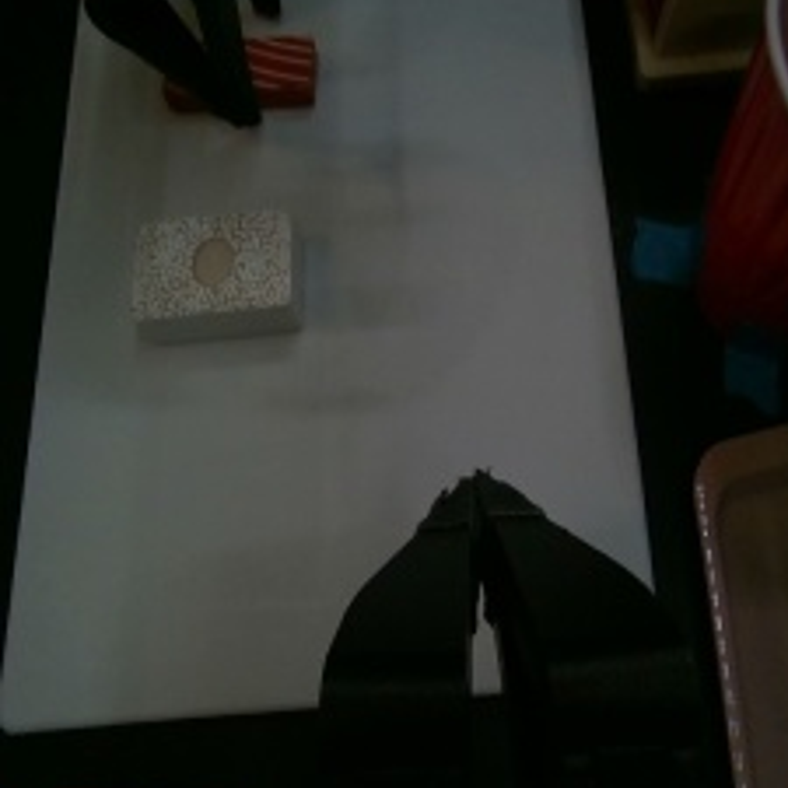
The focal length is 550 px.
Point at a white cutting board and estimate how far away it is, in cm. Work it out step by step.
Pixel: (201, 523)
Edge pixels: (41, 370), (617, 321)
Size in pixels = sqrt((617 - 41)^2 + (370 - 321)^2) = 578 px
Physical size ≈ 25.9 cm
Depth = focal length * physical size / size in pixels = 550 * 25.9 / 578 = 24.6 cm
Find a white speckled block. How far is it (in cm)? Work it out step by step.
Pixel: (236, 274)
Edge pixels: (135, 284), (295, 269)
Size in pixels = sqrt((295 - 135)^2 + (284 - 269)^2) = 161 px
Physical size ≈ 6.8 cm
Depth = focal length * physical size / size in pixels = 550 * 6.8 / 161 = 23.2 cm
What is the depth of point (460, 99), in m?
0.276
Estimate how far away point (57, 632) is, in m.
0.219
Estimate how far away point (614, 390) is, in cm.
24.1
